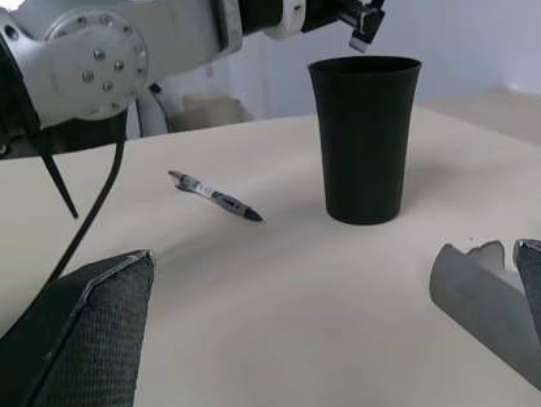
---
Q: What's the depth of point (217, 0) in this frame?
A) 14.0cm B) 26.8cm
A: B
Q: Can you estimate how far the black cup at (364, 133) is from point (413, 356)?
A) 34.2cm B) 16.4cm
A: B
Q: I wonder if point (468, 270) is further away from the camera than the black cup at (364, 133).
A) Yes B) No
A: B
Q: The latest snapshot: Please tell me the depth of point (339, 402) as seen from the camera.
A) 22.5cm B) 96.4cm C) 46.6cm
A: A
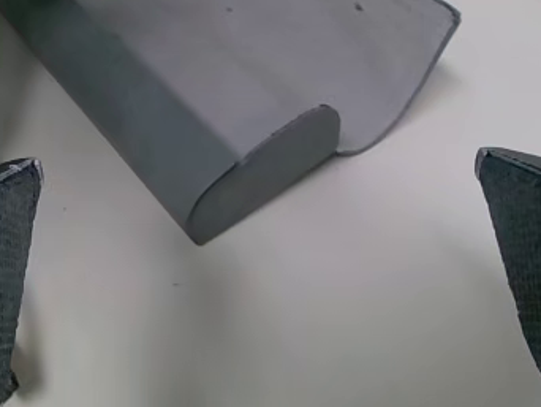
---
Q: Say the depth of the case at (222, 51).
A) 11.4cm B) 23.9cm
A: B
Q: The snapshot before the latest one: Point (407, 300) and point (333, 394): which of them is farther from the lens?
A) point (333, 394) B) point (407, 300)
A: B
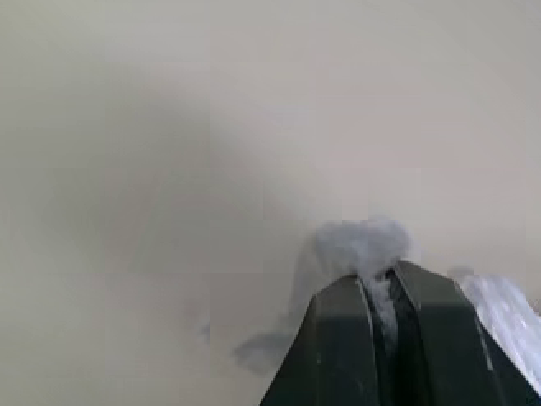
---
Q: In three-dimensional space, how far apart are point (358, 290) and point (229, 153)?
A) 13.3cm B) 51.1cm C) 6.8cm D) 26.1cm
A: A
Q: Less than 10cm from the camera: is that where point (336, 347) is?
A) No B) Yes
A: B
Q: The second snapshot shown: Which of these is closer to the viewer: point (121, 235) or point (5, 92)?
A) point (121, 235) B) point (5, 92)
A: A
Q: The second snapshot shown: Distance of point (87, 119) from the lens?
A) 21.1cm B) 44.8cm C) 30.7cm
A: A
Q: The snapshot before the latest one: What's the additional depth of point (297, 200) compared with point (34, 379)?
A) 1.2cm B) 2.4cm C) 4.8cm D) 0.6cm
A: C
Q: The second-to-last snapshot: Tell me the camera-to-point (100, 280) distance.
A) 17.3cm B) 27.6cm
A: A
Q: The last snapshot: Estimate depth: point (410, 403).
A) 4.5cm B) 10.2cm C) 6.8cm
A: C
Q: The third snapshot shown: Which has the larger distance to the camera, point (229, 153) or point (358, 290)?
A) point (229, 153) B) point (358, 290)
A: A
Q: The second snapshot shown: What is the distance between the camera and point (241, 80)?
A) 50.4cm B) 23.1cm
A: B
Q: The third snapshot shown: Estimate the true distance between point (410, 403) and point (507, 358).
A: 1.2cm
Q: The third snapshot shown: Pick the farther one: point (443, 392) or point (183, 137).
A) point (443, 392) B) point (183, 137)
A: B
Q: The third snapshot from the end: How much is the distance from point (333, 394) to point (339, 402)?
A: 0.6cm
